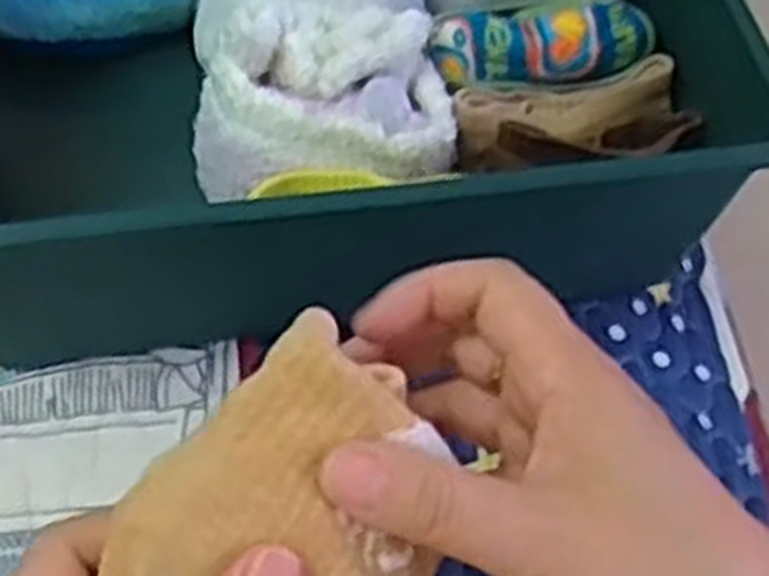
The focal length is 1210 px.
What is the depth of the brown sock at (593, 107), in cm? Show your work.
Opposite edges: (458, 161), (702, 118)
Actual span ≈ 9.6 cm
Span in pixels = √((702 − 458)² + (161 − 118)²) = 248 px
Distance = focal length × actual span / span in pixels = 1210 × 9.6 / 248 = 46.8 cm
